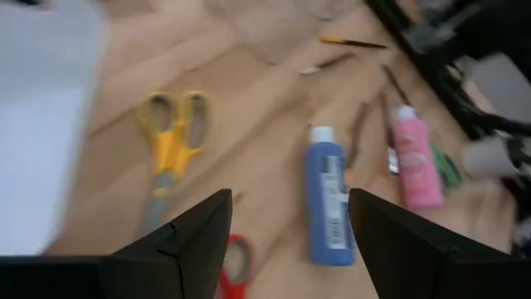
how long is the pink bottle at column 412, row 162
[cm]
16.6
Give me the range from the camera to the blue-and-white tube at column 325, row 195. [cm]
29.9
